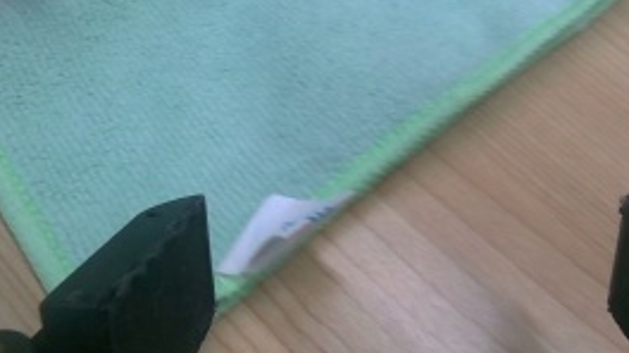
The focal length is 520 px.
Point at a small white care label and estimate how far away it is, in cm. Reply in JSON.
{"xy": [287, 218], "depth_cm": 12.7}
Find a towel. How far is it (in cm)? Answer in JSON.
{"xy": [234, 63], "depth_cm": 16.2}
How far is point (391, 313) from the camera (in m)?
0.126
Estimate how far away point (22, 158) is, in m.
0.143
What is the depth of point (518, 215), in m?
0.140
